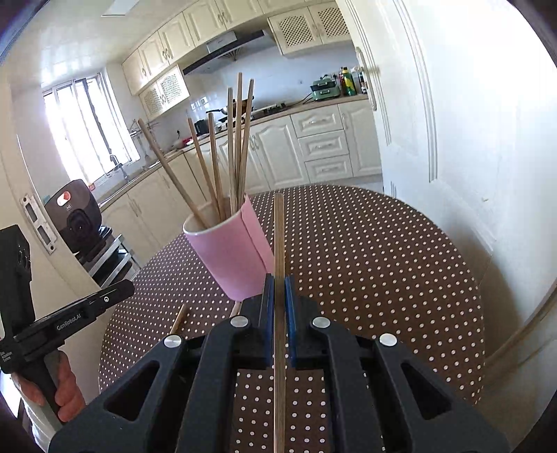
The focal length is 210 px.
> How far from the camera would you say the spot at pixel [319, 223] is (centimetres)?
It's 33.1 centimeters away.
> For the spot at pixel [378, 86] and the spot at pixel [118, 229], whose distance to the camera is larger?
The spot at pixel [118, 229].
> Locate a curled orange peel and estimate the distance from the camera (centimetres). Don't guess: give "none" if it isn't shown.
none
